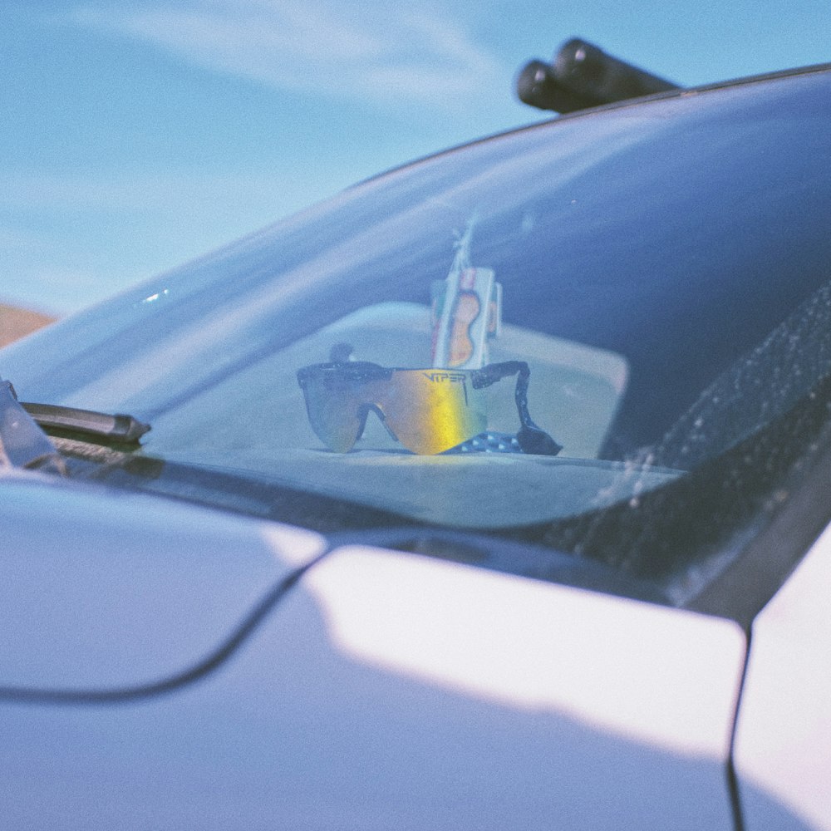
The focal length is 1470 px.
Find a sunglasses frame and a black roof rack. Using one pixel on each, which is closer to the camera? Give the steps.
Sunglasses frame: at (477, 381), depth ~ 107.1 cm
Black roof rack: at (585, 80), depth ~ 153.9 cm
Comparison: 107.1 < 153.9
Closer: sunglasses frame
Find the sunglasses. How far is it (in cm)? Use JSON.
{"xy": [412, 403], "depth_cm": 103.8}
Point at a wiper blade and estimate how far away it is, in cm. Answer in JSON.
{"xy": [87, 423], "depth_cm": 98.4}
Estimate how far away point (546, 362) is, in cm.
109.4
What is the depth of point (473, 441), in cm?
101.8
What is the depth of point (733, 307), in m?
0.97
